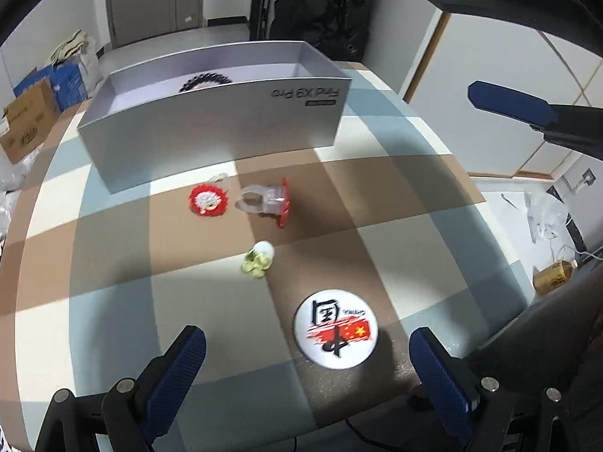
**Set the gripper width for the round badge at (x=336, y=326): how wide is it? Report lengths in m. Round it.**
approximately 0.04 meters

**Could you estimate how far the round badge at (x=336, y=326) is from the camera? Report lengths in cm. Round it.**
approximately 12 centimeters

